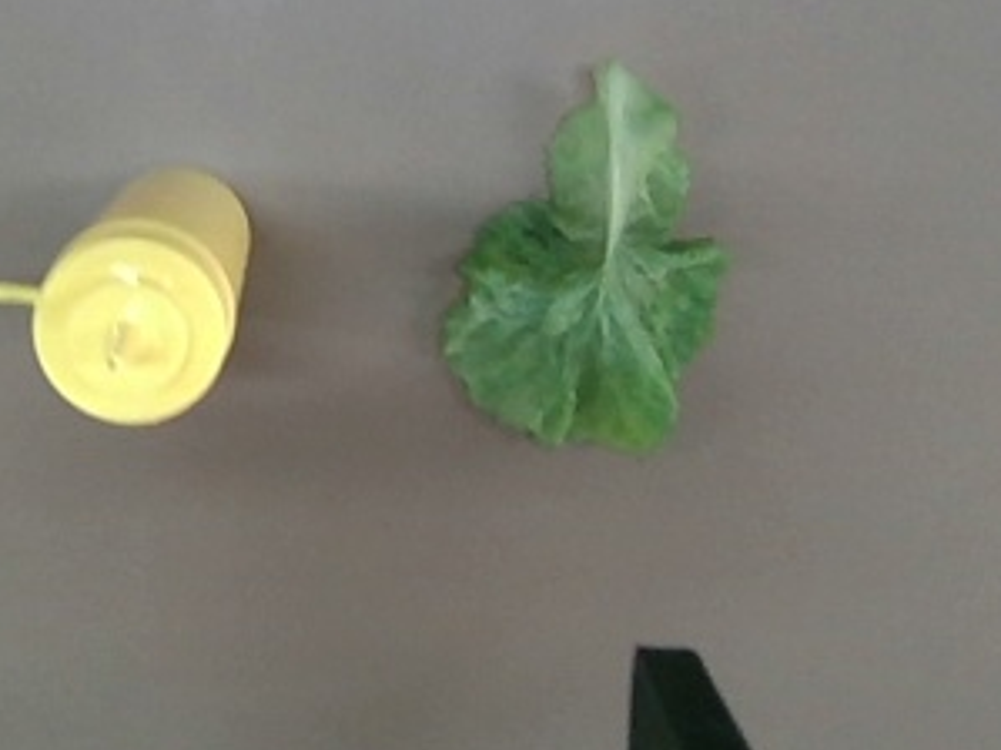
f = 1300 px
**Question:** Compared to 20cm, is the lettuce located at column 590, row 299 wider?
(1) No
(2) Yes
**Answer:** (1) No

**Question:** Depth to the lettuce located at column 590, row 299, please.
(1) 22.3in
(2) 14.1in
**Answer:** (1) 22.3in

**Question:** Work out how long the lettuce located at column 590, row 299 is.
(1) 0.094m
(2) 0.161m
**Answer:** (2) 0.161m

